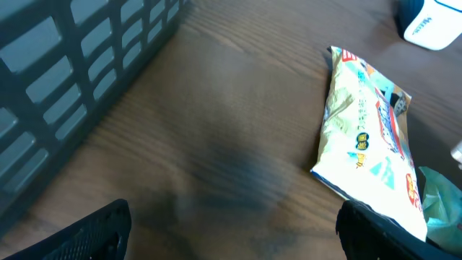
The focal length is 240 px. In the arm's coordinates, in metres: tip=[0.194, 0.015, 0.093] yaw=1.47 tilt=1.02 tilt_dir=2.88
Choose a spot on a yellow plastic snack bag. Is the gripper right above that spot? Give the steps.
Yellow plastic snack bag: pixel (368, 137)
Spot straight below the gripper: (197, 240)
Error right in the picture ≈ 0.145 m
Error up in the picture ≈ 0.086 m
Picture right, in the arm's axes = (cos(yaw), sin(yaw)) = (cos(1.47), sin(1.47)) = (0.101, 0.995)
Picture up, in the arm's axes = (-sin(yaw), cos(yaw)) = (-0.995, 0.101)
Move = error right * picture right + error up * picture up = 0.145 * (0.101, 0.995) + 0.086 * (-0.995, 0.101) = (-0.071, 0.153) m
Target = tip + move = (0.194, 0.015) + (-0.071, 0.153) = (0.123, 0.168) m
Length of the move = sqrt((-0.071)^2 + 0.153^2) = 0.169 m
Lined up (within 0.02 m)? 0.169 >= 0.02, so no
